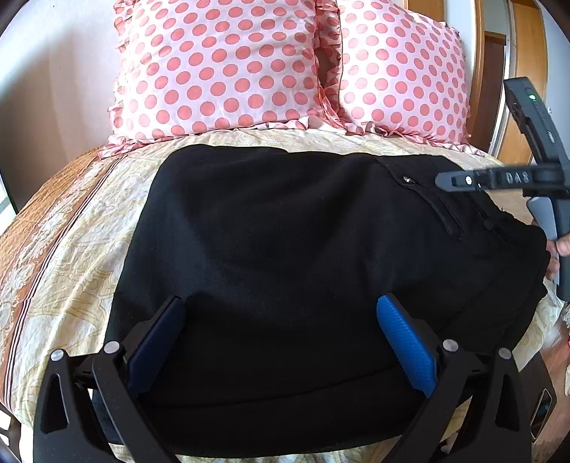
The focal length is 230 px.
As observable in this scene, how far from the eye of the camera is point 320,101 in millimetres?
417

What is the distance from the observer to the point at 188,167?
0.540 ft

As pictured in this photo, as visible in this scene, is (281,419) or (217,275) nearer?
(281,419)

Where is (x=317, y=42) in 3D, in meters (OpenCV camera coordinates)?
(0.075, -0.432, 0.391)

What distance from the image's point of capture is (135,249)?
12.4cm

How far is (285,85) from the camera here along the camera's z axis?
37.6 centimetres

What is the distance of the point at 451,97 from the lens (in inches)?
14.95

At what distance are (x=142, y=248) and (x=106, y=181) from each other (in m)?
0.232

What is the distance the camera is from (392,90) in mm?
384

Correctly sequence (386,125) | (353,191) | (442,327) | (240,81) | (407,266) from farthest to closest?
1. (386,125)
2. (240,81)
3. (353,191)
4. (407,266)
5. (442,327)

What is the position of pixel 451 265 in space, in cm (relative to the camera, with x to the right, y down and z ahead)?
(10.9, 2.2, 12.2)

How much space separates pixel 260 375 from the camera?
3.30 inches

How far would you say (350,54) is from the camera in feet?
1.257

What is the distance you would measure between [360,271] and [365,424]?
80 mm

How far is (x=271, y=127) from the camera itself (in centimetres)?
40.9

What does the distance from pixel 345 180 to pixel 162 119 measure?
14.94 inches

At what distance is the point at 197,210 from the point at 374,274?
0.111 m

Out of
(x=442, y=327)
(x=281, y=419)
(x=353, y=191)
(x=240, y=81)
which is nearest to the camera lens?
(x=281, y=419)

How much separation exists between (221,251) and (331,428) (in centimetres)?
10.0

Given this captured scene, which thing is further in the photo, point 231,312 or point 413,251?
point 413,251

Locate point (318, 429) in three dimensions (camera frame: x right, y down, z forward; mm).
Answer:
(14, 77, 65)

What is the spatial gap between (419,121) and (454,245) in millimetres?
425
